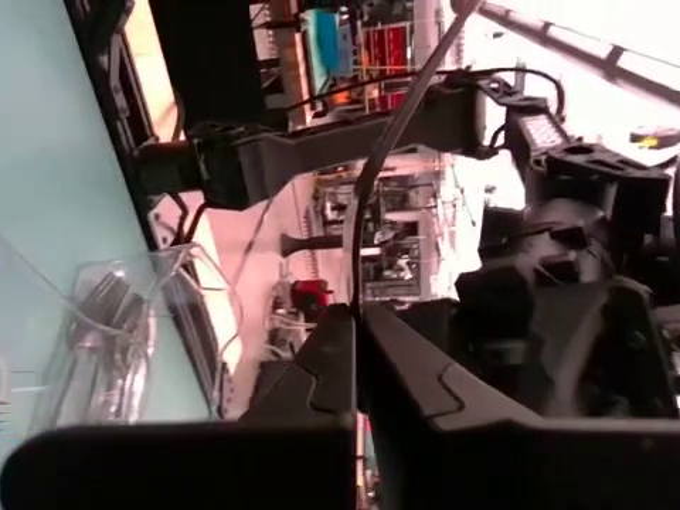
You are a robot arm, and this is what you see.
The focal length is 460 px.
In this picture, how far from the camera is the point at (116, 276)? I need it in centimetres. 44.7 centimetres
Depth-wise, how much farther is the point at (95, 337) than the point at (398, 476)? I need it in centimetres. 34.0 centimetres
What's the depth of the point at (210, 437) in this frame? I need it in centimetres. 3.4 centimetres
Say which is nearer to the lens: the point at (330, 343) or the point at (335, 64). The point at (330, 343)
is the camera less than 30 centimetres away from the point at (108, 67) Nope
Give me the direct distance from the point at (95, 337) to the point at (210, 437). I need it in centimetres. 44.1 centimetres
